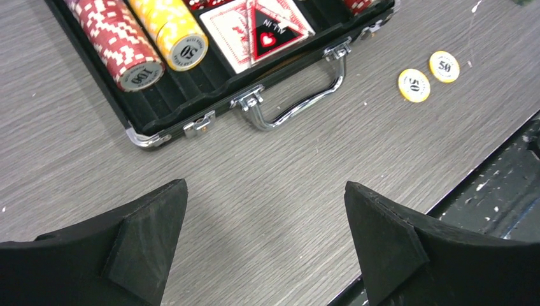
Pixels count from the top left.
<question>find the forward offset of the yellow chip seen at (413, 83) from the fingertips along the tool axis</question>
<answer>17.6 centimetres</answer>
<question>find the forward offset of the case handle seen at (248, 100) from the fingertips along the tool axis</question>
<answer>10.1 centimetres</answer>
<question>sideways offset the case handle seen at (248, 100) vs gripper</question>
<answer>left: 1.4 centimetres</answer>
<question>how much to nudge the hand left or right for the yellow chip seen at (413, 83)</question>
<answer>right: 16.5 centimetres</answer>
